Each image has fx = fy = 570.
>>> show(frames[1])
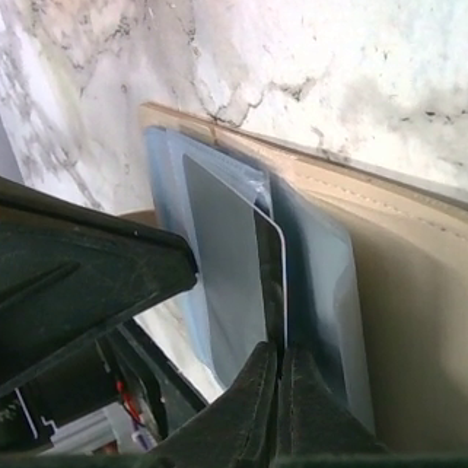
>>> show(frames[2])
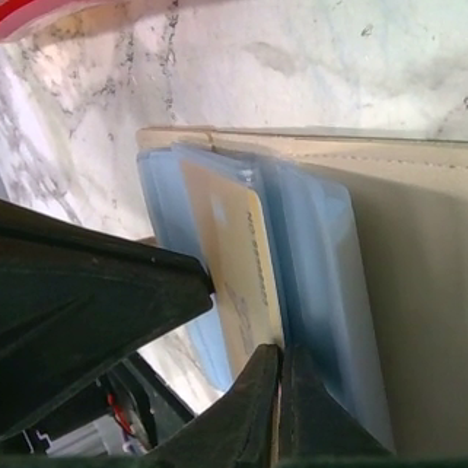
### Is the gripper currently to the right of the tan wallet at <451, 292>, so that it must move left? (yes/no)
No.

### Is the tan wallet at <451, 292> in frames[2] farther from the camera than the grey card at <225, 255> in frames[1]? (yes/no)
No.

